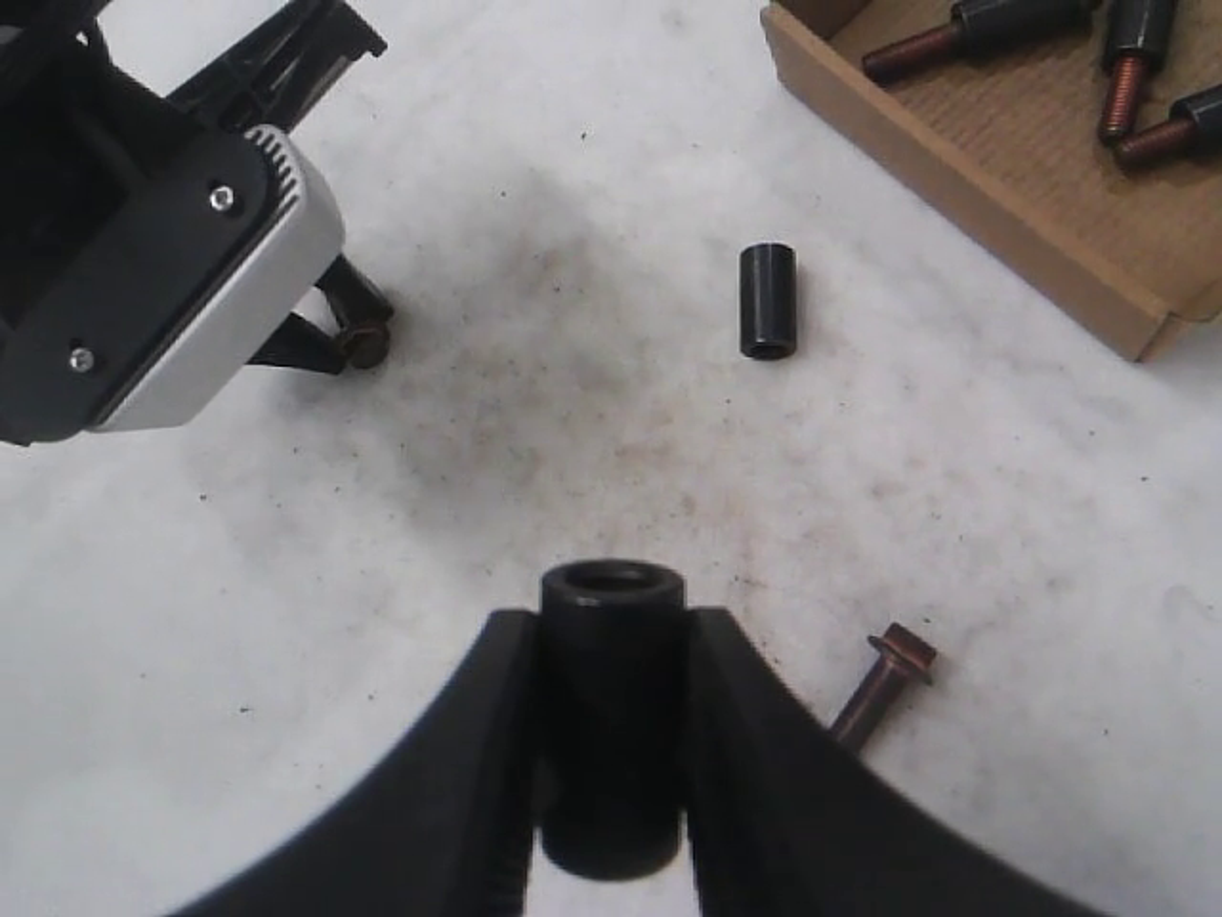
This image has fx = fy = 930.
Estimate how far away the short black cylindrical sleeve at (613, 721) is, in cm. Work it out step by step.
Real span: about 3.8 cm
Endpoints: (613, 560), (613, 879)
Span in the image = 879 - 560 = 319 px
Distance from the camera = focal length * real span / span in the image = 930 * 3.8 / 319 = 11.1 cm
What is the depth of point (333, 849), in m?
0.067
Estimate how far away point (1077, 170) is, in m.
0.292
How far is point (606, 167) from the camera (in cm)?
33.7
